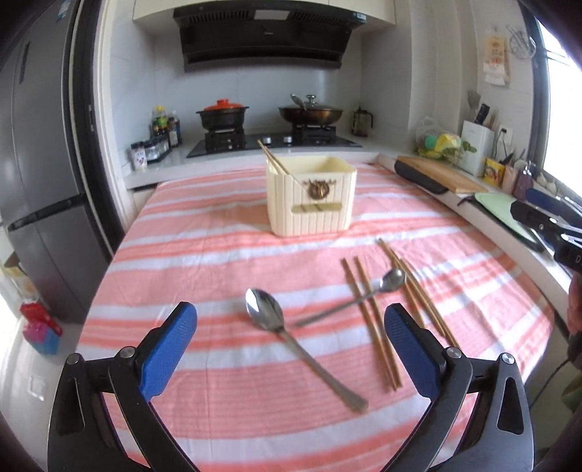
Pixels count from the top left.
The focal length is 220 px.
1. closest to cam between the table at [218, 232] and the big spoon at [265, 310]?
the big spoon
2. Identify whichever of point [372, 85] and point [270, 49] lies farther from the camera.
point [372, 85]
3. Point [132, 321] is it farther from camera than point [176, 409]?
yes
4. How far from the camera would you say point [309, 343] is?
approximately 0.248 m
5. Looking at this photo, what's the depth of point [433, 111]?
approximately 0.855 m
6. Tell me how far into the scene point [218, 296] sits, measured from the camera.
approximately 0.306 m
